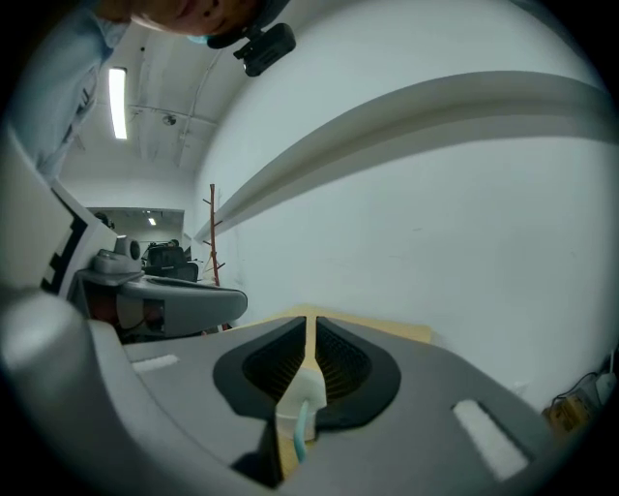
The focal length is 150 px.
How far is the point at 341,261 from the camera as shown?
591mm

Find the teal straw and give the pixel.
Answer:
(302,426)

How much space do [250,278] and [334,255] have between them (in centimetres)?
81.8

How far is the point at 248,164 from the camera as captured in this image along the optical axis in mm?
805

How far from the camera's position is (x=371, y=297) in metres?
0.51

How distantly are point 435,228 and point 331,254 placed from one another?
1.320 ft

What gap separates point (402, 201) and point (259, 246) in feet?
2.94

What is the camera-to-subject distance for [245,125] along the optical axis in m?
0.90

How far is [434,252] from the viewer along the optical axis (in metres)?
0.37

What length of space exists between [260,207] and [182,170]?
134.06 inches

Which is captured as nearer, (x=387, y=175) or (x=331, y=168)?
(x=387, y=175)

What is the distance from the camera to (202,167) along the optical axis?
6.624 feet

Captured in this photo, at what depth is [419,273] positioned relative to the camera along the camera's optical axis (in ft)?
1.32

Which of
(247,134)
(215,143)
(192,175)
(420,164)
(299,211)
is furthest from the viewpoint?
(192,175)

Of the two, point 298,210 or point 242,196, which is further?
point 242,196

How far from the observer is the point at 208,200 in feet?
5.00

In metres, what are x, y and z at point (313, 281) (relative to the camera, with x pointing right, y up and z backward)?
(0.014, -0.172, -0.695)

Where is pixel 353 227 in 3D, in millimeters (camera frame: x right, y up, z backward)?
(165, 72, -552)
